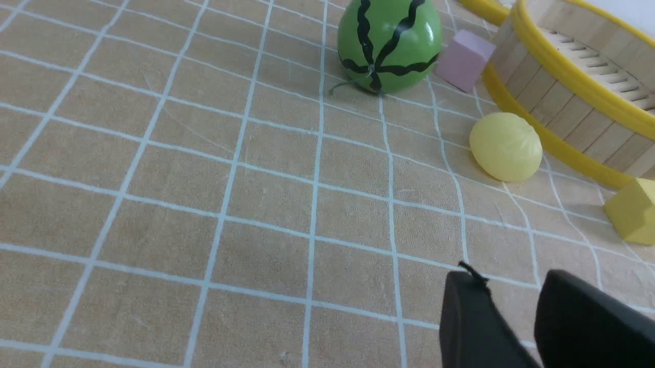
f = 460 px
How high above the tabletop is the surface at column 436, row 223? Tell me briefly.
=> Its height is 0 mm.
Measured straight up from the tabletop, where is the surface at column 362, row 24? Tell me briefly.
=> Its height is 50 mm.
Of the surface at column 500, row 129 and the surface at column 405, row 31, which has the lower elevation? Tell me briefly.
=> The surface at column 500, row 129 is lower.
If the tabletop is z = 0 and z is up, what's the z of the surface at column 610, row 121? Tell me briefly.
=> It's 47 mm up.
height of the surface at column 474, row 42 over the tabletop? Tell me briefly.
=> It's 35 mm up.
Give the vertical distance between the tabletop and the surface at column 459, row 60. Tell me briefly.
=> Its height is 21 mm.
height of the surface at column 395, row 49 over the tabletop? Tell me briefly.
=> It's 47 mm up.
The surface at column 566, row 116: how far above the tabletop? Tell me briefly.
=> Its height is 31 mm.
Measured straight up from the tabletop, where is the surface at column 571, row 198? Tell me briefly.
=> It's 0 mm up.
